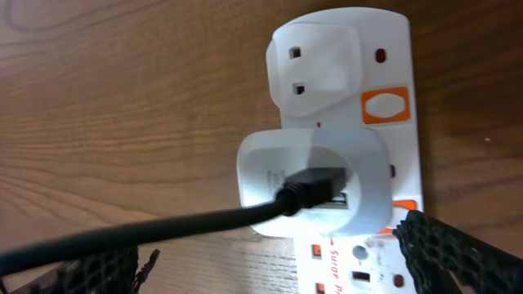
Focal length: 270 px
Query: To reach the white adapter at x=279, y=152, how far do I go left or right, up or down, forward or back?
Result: 0.009m right; 0.021m up; 0.031m forward
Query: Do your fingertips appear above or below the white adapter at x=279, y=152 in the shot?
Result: below
